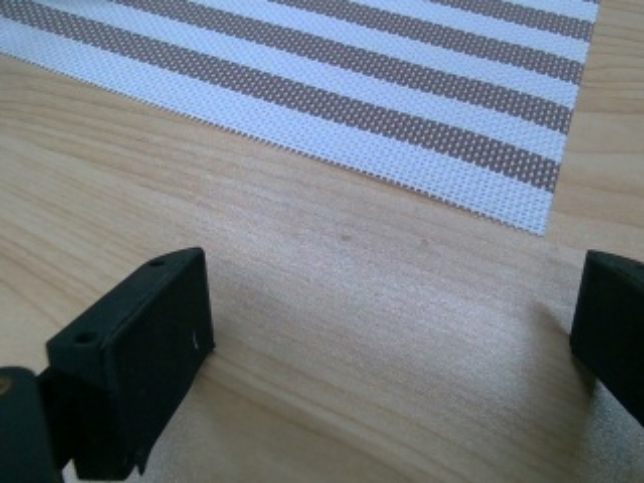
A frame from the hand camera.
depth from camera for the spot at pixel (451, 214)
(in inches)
Roughly 4.5 in.

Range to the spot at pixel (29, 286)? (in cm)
Roughly 11.4 cm.

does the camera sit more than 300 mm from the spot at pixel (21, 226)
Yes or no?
No.

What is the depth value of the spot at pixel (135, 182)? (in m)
Roughly 0.127 m.

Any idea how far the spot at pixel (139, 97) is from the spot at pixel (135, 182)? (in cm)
Roughly 3.3 cm.

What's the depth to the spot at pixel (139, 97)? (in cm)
Roughly 14.2 cm.

